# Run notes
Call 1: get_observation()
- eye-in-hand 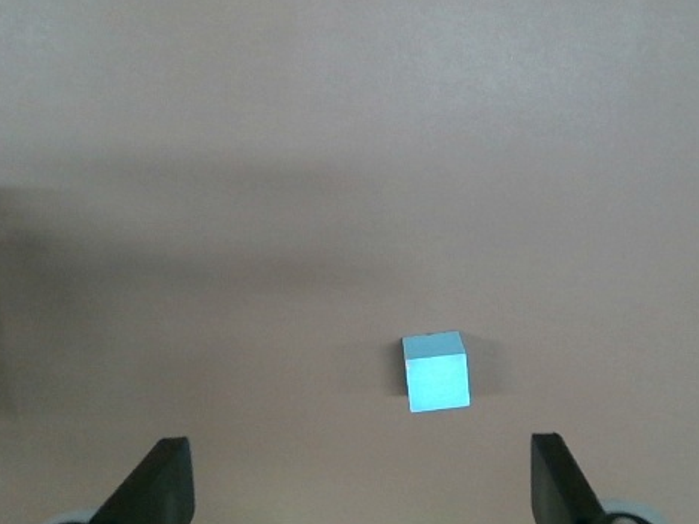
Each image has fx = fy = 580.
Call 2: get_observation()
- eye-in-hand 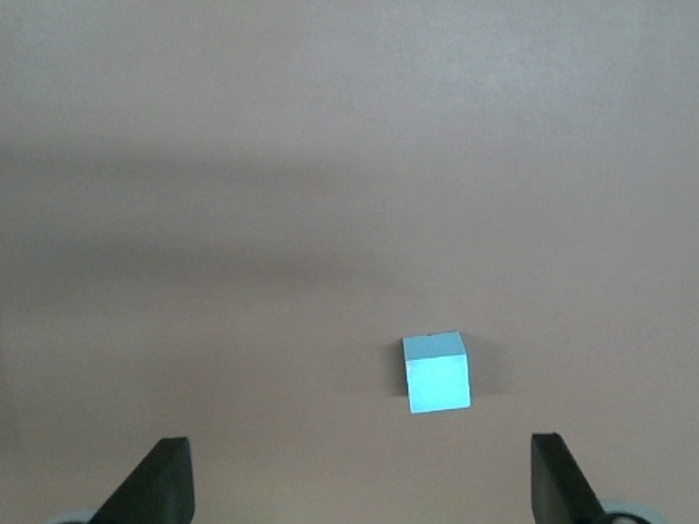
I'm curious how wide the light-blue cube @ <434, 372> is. approximately 2.5 in
